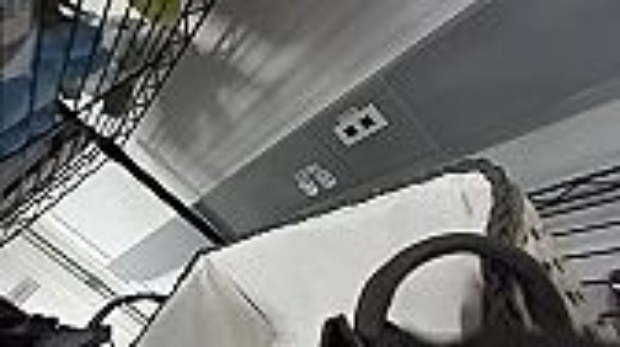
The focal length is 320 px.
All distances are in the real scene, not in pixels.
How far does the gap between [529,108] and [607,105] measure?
9.0 cm

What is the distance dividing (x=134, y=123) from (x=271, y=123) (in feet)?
0.904

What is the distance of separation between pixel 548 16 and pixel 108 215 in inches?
46.61

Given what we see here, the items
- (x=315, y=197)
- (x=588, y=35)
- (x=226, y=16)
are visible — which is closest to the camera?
(x=588, y=35)

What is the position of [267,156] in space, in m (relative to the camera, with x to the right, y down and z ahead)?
(-0.055, -0.032, 0.533)

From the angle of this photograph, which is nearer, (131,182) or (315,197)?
(315,197)

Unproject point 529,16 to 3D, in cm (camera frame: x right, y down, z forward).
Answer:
(19.0, -13.3, 26.6)

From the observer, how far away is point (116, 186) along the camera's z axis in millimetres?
898

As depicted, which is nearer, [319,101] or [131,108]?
[319,101]

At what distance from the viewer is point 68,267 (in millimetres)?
2288

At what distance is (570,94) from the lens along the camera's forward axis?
11.35 inches

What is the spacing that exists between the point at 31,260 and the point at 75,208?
61.51 inches

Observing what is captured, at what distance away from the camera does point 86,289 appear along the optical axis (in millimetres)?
2324

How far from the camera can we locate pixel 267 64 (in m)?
0.463

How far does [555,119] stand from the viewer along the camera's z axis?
13.93 inches

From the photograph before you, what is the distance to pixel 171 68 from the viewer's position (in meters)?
0.492

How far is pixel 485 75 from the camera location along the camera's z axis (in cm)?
30.9

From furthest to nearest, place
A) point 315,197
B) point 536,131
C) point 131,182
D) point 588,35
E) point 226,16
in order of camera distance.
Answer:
point 131,182 → point 315,197 → point 226,16 → point 536,131 → point 588,35

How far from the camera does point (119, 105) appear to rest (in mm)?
503

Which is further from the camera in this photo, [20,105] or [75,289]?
[75,289]

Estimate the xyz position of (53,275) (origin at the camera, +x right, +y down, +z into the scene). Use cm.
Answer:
(-174.4, 69.5, 225.6)

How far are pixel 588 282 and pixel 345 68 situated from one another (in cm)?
48.2

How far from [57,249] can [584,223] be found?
2837 millimetres
